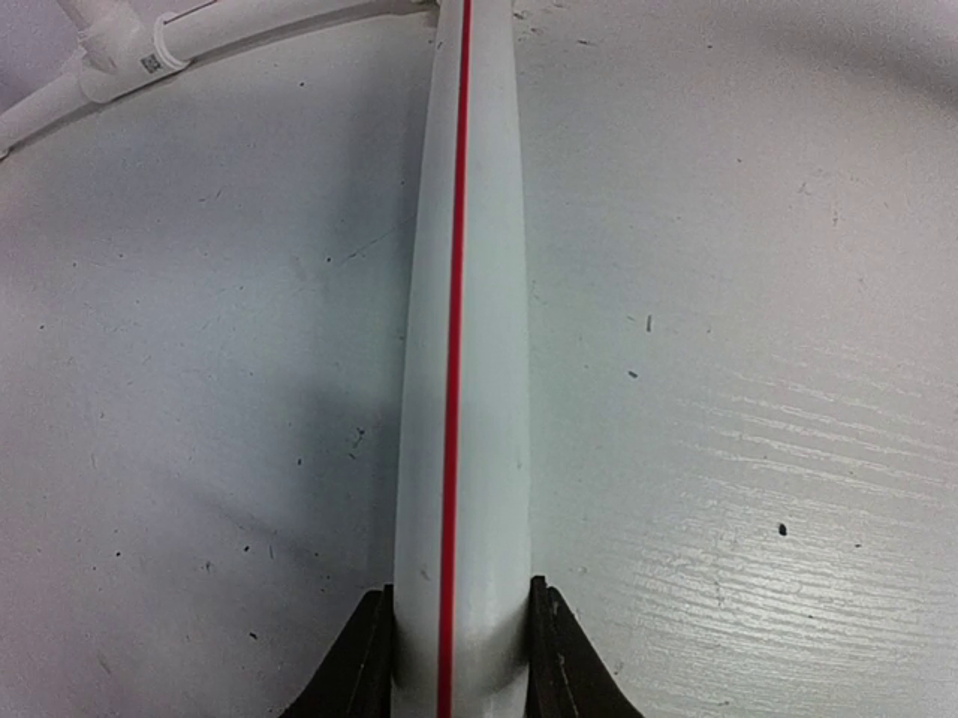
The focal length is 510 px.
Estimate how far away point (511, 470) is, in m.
0.098
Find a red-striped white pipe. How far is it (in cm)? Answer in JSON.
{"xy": [464, 569], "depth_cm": 8.6}
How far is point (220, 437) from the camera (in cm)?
12.4
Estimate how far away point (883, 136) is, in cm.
12.1
